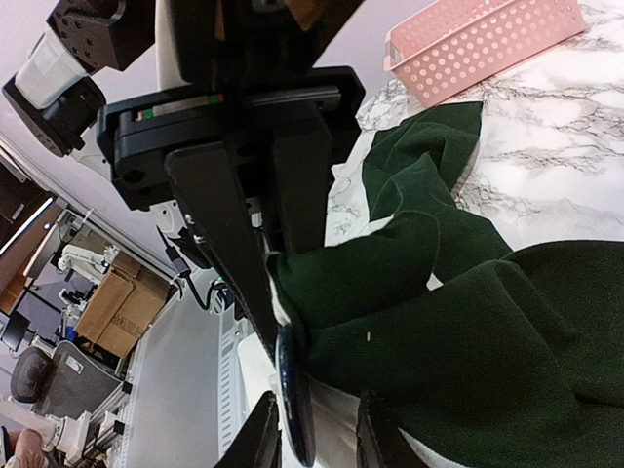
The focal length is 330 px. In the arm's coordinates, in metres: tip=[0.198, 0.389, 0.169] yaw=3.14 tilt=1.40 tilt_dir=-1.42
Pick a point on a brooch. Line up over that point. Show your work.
Brooch: at (293, 395)
Where the gripper would land: (317, 404)
Offset right in the picture ≈ 0.007 m (measured in the arm's xy plane; from this camera angle, the point appears left of the landing spot)
Offset up in the picture ≈ -0.005 m (measured in the arm's xy plane; from this camera angle, the point appears above the landing spot)
Picture right, in the arm's axes = (cos(yaw), sin(yaw)) = (cos(3.14), sin(3.14)) = (-1.000, 0.002)
Picture up, in the arm's axes = (-sin(yaw), cos(yaw)) = (-0.002, -1.000)
Move = offset right * picture right + offset up * picture up = 0.007 * (-1.000, 0.002) + (-0.005) * (-0.002, -1.000) = (-0.007, 0.005) m
Goal = tip + move = (0.198, 0.389) + (-0.007, 0.005) = (0.191, 0.394) m
Distance to move = sqrt((-0.007)^2 + 0.005^2) = 0.009 m
Lined up before moving (within 0.02 m)? 0.009 < 0.02, so yes
